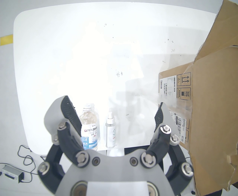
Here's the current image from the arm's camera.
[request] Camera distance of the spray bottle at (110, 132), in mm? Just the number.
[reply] 333
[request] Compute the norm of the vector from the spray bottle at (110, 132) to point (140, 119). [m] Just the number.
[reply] 0.135
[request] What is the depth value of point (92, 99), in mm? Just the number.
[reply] 350
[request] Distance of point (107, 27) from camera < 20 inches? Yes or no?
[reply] yes
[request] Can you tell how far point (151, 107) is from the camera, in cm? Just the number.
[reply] 37.1
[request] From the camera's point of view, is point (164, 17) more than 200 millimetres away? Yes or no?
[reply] yes
